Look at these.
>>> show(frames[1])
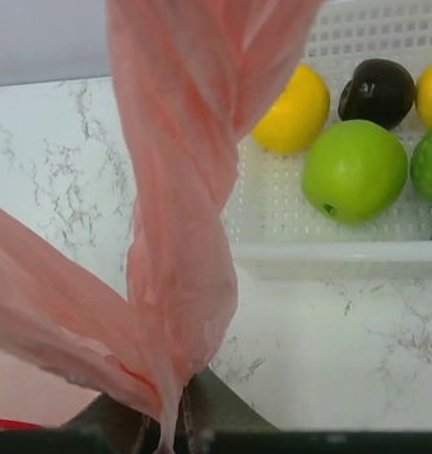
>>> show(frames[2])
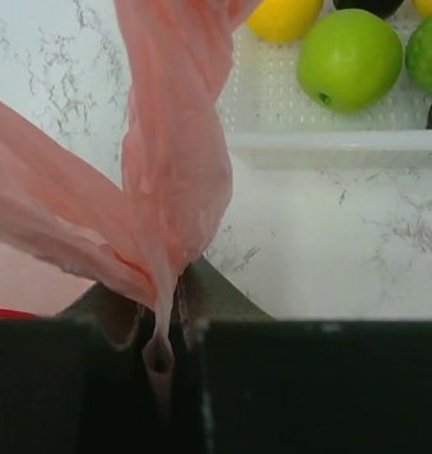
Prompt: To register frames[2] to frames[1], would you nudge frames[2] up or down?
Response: down

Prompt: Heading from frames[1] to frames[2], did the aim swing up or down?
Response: down

